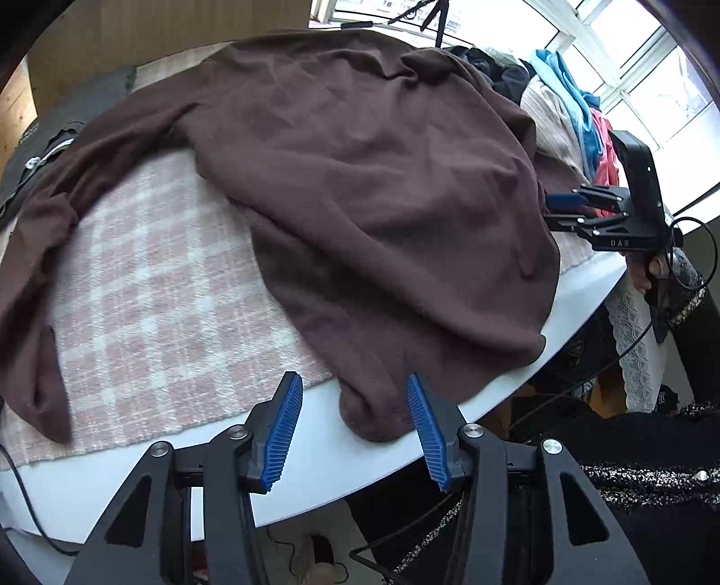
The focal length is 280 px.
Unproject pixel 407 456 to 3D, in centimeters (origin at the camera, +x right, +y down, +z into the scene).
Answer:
(3.4, 10.1, 16.3)

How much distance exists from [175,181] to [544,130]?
0.454 m

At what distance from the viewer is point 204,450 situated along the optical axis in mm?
69

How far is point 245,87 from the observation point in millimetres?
218

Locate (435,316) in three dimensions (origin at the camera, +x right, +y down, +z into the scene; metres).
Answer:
(0.056, 0.008, 0.189)

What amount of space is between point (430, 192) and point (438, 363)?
0.458 ft

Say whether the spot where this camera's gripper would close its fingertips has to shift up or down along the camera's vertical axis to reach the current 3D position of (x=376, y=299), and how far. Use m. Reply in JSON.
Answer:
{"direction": "up", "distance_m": 0.038}

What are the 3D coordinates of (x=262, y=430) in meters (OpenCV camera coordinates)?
(-0.029, 0.039, 0.077)

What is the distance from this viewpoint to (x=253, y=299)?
0.534ft

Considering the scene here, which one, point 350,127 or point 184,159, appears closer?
point 184,159

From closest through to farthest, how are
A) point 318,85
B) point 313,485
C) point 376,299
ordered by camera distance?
point 313,485 → point 376,299 → point 318,85

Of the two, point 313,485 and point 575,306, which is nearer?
point 313,485

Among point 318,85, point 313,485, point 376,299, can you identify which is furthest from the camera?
point 318,85

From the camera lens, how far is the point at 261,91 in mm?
221

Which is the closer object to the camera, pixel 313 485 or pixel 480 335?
pixel 313 485

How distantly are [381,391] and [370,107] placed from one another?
0.280 meters

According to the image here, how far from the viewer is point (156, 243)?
0.153 metres

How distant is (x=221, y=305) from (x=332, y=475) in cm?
12.5

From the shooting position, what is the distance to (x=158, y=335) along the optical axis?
139 mm

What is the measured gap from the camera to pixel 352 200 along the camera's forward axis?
0.654 feet

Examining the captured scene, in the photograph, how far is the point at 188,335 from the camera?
0.476 feet

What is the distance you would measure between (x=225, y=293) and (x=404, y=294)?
117 millimetres

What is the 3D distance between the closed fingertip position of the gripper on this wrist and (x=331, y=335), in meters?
0.044

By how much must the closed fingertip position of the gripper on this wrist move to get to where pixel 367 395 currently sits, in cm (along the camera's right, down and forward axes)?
(0.7, 2.0, 3.1)

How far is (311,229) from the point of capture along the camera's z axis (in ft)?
0.603

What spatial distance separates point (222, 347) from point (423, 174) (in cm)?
21.6

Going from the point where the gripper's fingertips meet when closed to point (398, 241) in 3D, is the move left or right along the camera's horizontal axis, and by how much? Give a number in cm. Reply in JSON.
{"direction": "right", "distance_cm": 3.1}
